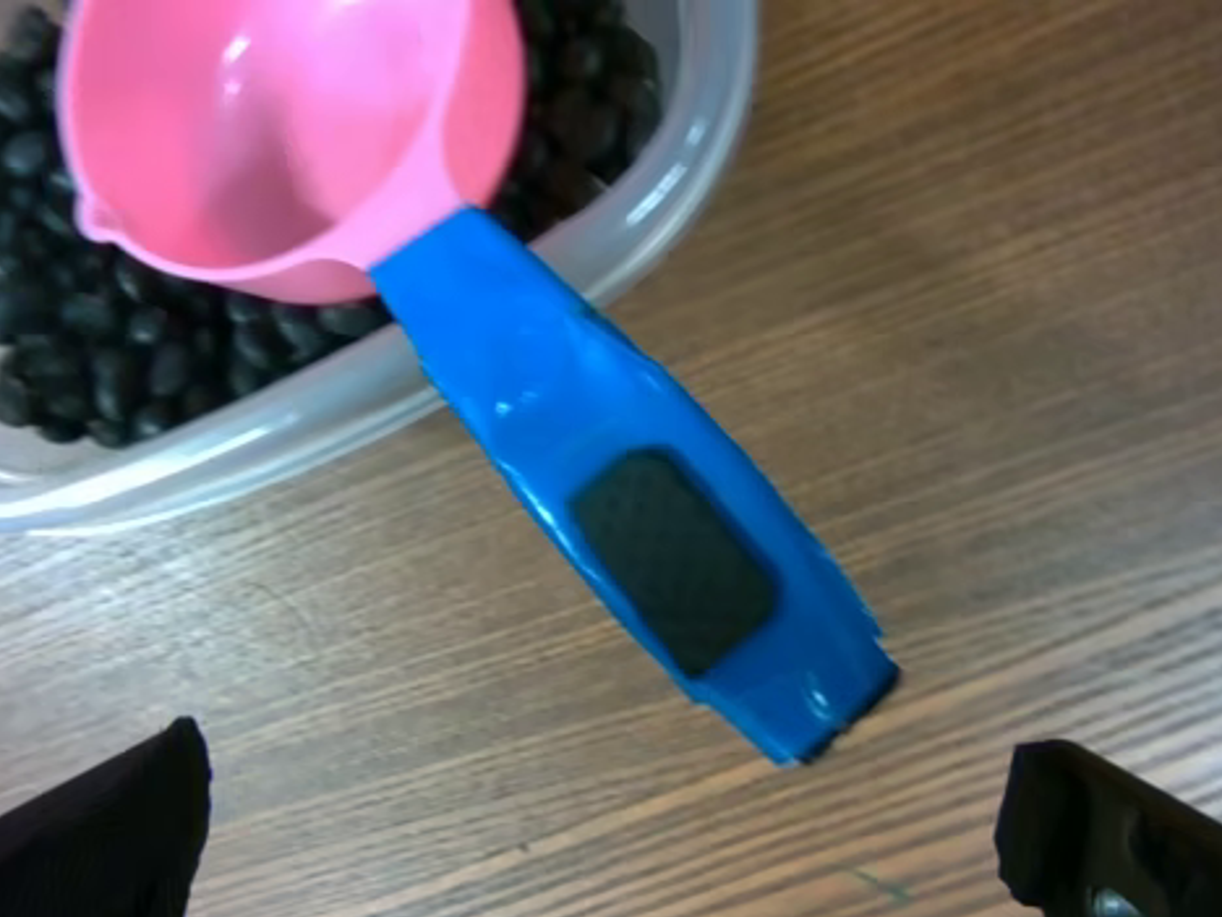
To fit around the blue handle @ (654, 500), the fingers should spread 24 millimetres.
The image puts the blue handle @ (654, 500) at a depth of 100 millimetres.
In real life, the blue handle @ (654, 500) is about 81 millimetres long.
